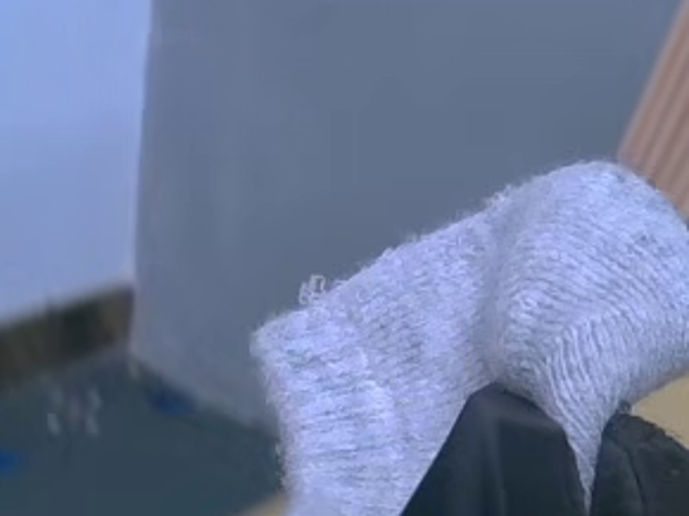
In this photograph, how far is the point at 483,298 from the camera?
105mm

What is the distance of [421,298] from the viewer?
11.1 cm

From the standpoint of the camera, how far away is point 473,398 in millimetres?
86

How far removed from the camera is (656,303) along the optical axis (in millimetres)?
95

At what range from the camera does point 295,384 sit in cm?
10.9

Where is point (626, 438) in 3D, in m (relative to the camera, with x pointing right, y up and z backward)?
(0.025, -0.016, -0.081)

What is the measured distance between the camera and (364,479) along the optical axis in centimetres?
9.6

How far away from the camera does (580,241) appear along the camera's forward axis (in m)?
0.101

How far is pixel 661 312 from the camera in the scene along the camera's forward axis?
9.4 cm

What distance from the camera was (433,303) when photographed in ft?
0.360

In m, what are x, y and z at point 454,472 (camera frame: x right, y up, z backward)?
(0.009, -0.017, -0.075)
